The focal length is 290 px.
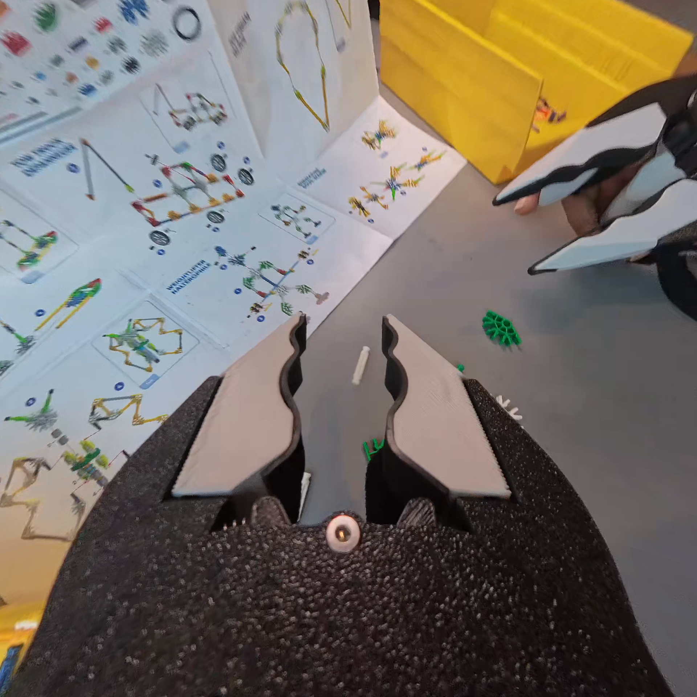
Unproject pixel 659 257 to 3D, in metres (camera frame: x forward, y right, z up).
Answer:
(0.300, 0.319, 0.093)

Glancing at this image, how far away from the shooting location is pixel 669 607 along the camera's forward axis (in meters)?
0.177

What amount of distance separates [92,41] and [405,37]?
0.349 meters

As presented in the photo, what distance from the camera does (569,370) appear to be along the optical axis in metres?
0.246

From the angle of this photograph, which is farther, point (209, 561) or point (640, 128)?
point (640, 128)

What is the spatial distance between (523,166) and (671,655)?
0.403m

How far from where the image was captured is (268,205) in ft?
1.047

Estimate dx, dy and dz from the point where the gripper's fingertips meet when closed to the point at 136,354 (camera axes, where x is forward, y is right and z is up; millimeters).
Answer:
(84, -172, -19)

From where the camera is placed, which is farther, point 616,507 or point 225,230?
point 225,230

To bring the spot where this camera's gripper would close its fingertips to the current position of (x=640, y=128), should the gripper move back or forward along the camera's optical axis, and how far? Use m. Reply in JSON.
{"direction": "forward", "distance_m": 0.027}

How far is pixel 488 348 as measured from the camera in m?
0.253

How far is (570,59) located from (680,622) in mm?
585

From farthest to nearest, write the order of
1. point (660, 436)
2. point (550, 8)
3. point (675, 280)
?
1. point (550, 8)
2. point (675, 280)
3. point (660, 436)

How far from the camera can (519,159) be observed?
1.002ft

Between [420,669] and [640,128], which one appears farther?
[640,128]

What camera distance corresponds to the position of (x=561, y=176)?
0.638 ft

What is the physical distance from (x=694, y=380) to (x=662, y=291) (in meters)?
0.094

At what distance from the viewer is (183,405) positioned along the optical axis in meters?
0.085

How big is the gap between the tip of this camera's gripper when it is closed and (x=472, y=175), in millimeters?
320

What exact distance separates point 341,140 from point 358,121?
0.114 ft

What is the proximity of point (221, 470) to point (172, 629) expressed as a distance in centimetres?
2.8

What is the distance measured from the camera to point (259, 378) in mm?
94

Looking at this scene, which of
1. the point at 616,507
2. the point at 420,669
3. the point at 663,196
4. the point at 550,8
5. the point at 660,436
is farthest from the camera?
the point at 550,8

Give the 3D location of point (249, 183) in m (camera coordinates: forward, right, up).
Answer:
(0.321, -0.109, 0.182)

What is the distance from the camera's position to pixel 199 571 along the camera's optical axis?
1.85 inches

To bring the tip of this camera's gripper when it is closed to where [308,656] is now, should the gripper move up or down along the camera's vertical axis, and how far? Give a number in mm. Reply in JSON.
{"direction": "down", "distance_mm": 56}

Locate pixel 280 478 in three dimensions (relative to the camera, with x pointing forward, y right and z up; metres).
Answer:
(0.073, -0.017, -0.032)
